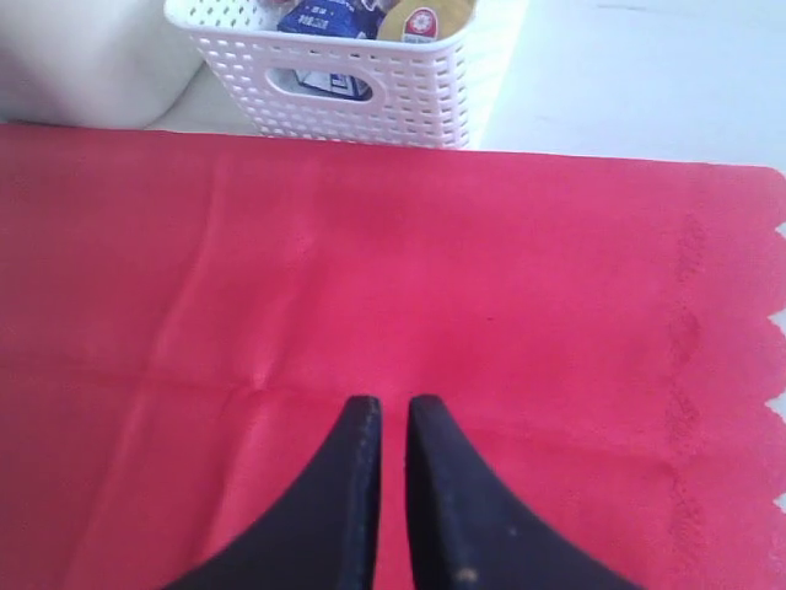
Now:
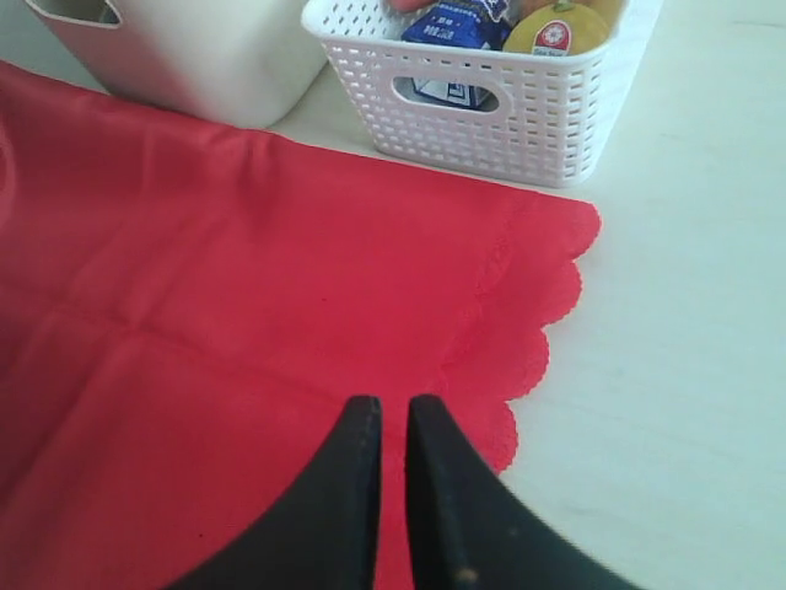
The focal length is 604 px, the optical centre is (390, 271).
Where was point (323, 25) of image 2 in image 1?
[190, 16]
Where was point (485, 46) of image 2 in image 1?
[361, 34]
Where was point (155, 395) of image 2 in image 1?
[34, 416]
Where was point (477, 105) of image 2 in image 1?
[359, 95]
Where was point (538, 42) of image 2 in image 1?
[407, 29]
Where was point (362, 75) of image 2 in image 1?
[236, 67]
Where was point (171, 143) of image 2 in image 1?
[40, 147]
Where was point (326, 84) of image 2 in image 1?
[204, 81]
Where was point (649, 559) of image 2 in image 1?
hidden
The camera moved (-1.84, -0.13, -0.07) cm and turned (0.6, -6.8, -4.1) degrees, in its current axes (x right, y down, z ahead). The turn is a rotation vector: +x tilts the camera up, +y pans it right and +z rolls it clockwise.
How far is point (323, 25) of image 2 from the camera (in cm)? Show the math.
In image 1: (190, 16)
Lens distortion: small
Without the rotation = (190, 16) rotated by (-0.6, 6.8, 4.1) degrees = (285, 20)
Shift in x = 285 - 323 = -38 px
Pixels from centre = 285 - 390 = -105 px
Depth = (focal length × move right - pixels from centre × move ahead) / shift = (604 × (-1.84) - (-105) × (-0.07)) / (-38) = (-1111.36 - 7.35) / (-38) = -1118.71 / (-38) = 29.4 cm
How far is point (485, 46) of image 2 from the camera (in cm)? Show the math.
In image 1: (361, 34)
Lens distortion: small
Without the rotation = (361, 34) rotated by (-0.6, 6.8, 4.1) degrees = (449, 42)
Shift in x = 449 - 485 = -36 px
Pixels from centre = 449 - 390 = 59 px
Depth = (focal length × move right - pixels from centre × move ahead) / shift = (604 × (-1.84) - 59 × (-0.07)) / (-36) = (-1111.36 - (-4.13)) / (-36) = -1107.23 / (-36) = 30.8 cm
